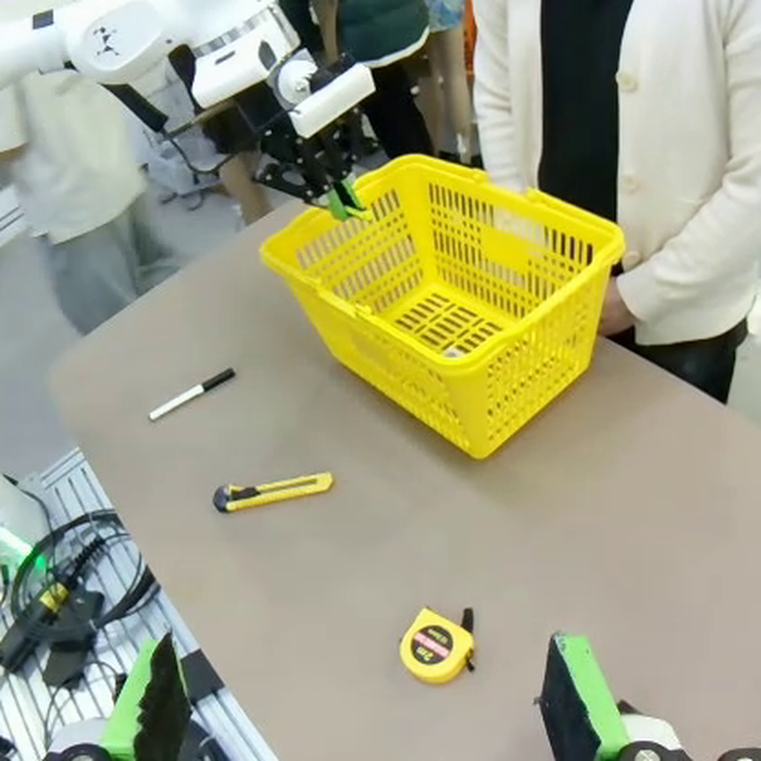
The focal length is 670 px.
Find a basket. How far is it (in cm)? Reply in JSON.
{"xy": [459, 297], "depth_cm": 88.3}
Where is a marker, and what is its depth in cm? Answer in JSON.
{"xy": [206, 386], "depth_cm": 91.2}
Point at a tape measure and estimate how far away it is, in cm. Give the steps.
Pixel: (435, 646)
Edges: (400, 645), (474, 645)
Size in pixels = 474 − 400 = 74 px
True size ≈ 6.6 cm
Distance = focal length × true size ÷ size in pixels = 670 × 6.6 ÷ 74 = 59.8 cm
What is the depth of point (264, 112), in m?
0.521
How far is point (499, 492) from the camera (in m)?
0.685
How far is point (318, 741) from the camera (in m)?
0.566
